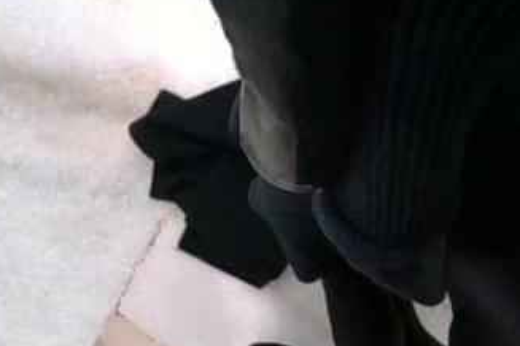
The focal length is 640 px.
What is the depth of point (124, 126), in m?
0.588
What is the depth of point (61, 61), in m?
0.584
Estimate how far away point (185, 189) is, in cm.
58.7
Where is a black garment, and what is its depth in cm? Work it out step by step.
Location: (204, 175)
Endpoints: (182, 100), (228, 271)
Size in pixels = √((228 - 182)² + (271 - 100)²) = 177 px
Physical size ≈ 16.4 cm
Depth = focal length · physical size / size in pixels = 640 · 16.4 / 177 = 59.3 cm
